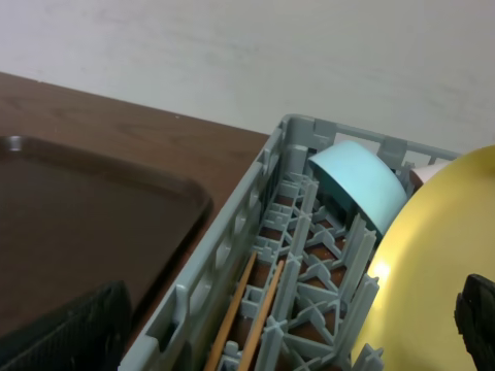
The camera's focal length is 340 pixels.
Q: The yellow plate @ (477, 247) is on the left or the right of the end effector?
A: right
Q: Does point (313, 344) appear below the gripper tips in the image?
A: yes
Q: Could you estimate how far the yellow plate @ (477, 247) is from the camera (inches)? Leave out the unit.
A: 8.9
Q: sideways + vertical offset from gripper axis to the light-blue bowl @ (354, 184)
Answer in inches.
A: right 2.3, down 2.2
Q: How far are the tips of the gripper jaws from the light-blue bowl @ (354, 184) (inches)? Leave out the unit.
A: 8.8
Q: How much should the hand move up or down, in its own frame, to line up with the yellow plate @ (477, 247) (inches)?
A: down 2.4
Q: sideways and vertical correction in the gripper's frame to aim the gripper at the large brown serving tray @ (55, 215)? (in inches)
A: left 9.5, down 3.9
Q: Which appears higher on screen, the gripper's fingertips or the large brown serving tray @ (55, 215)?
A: the large brown serving tray @ (55, 215)
